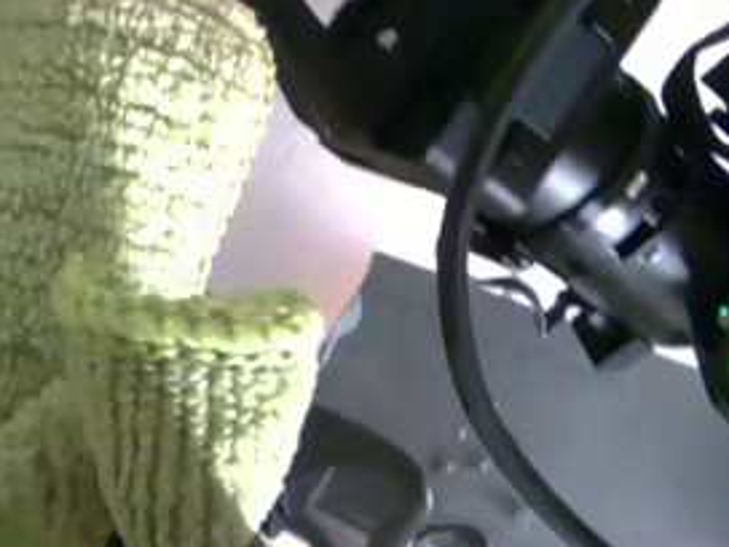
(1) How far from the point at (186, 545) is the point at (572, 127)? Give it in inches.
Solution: approx 6.3 in
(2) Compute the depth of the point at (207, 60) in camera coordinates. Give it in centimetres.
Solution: Approximately 10.6 cm.
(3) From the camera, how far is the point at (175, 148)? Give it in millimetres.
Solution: About 106 mm.
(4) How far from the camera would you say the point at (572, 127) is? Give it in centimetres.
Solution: Close to 21.3 cm.
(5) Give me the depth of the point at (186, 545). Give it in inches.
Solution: It's roughly 3.1 in from the lens.
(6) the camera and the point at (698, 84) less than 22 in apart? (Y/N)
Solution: Y.
